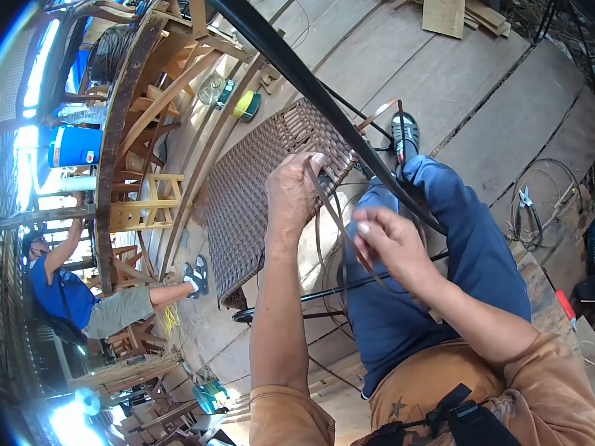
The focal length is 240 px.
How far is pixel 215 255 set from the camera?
495 millimetres

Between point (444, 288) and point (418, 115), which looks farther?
point (418, 115)

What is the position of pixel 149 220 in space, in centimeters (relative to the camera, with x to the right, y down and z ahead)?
(-105.3, -2.4, 142.9)

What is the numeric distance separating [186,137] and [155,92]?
64.1cm

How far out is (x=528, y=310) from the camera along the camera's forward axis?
263mm

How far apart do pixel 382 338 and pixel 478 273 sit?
9.33 inches

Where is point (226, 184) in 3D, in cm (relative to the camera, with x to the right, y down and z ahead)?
(-16.9, -9.1, 54.0)

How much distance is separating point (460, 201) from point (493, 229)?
3.79 inches

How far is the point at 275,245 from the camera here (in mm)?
297

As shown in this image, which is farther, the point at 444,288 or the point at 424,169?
the point at 424,169

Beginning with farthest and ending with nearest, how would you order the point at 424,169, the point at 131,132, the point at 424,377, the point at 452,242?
1. the point at 131,132
2. the point at 424,169
3. the point at 452,242
4. the point at 424,377

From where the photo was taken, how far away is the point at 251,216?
429mm

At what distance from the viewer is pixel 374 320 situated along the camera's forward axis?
0.447m

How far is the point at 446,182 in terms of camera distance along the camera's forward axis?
0.474 meters

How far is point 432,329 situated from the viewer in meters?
0.389

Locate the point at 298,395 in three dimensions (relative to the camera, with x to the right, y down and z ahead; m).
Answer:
(-0.004, 0.222, 0.244)

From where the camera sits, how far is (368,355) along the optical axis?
0.436 m

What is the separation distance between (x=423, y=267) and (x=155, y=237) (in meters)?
2.475

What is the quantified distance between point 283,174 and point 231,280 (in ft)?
0.740

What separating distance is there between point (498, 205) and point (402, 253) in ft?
2.079

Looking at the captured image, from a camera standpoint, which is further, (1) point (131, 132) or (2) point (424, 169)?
(1) point (131, 132)

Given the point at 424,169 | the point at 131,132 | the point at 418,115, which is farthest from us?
the point at 131,132

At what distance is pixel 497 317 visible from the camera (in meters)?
0.196
